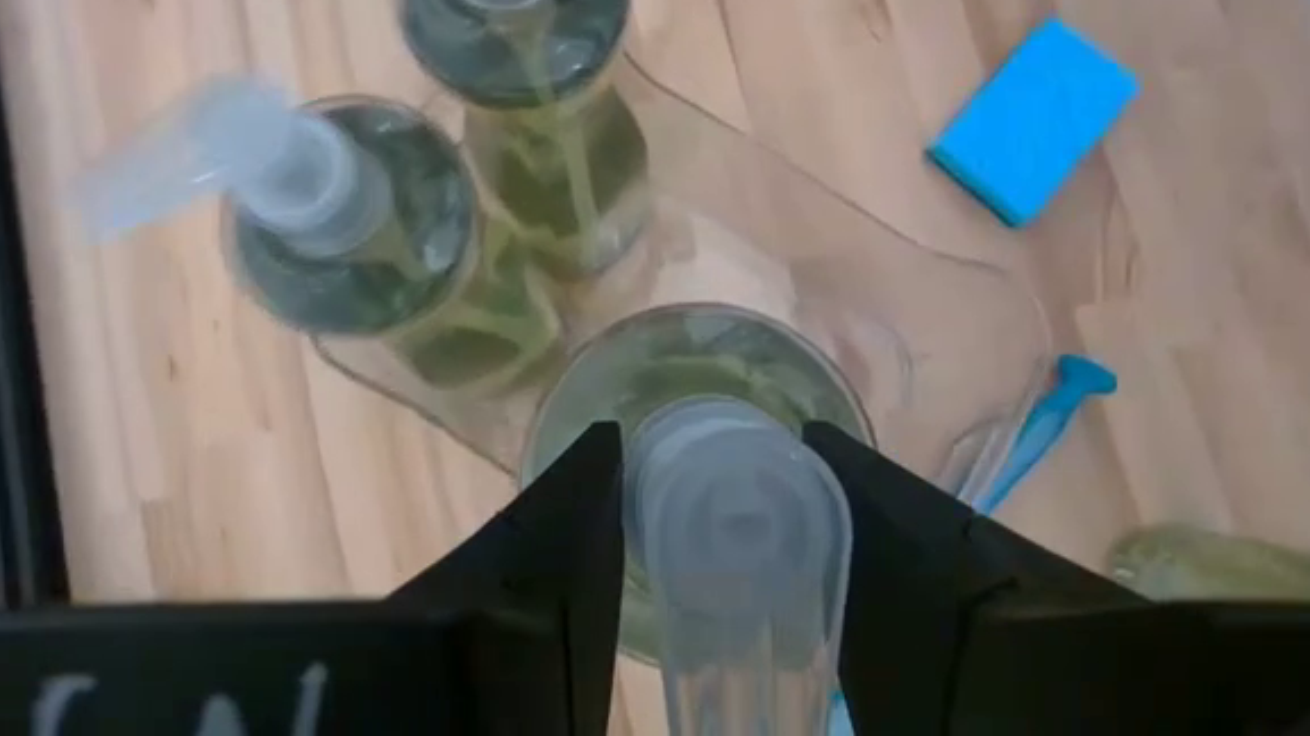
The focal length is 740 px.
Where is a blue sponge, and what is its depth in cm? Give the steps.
Location: (1011, 148)
Endpoints: (990, 81), (1079, 158)
Span in the image = sqrt((1079 - 990)**2 + (158 - 81)**2) = 118 px
Real span ~ 6.1 cm
Depth = focal length * real span / span in the image = 740 * 6.1 / 118 = 38.3 cm
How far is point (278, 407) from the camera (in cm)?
37.0
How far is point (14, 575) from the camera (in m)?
0.342
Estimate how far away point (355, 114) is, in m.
0.180
